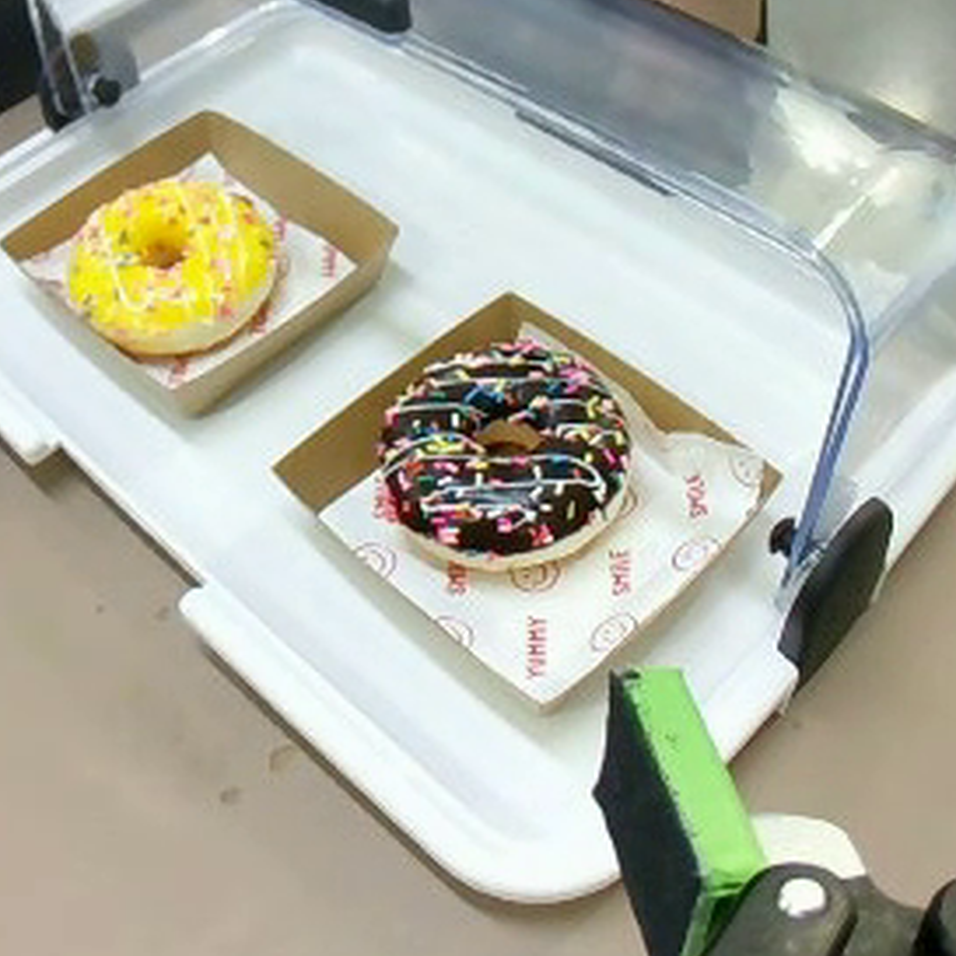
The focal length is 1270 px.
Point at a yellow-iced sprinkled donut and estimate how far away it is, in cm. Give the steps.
Position in the image: (176, 260)
Opposite edges: (71, 267), (274, 267)
Apparent size = 274 - 71 = 203 px
Real size: about 9.2 cm
Distance from the camera = focal length * real size / apparent size = 1270 * 9.2 / 203 = 57.6 cm
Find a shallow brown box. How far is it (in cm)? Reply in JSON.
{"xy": [316, 201], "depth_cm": 58.9}
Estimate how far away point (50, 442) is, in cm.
50.0
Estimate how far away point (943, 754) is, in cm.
39.2
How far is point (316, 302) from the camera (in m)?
0.540
